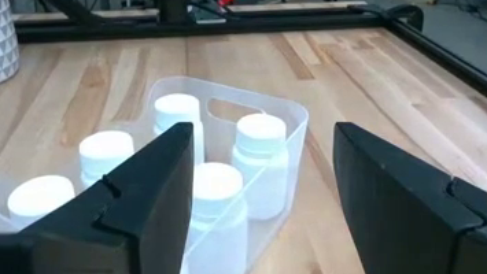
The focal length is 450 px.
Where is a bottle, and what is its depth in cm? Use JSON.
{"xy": [270, 173], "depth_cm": 28.4}
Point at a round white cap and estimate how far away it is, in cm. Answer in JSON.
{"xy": [262, 132], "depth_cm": 31.6}
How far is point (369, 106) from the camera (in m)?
0.513
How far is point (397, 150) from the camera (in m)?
0.088
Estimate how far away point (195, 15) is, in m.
0.803
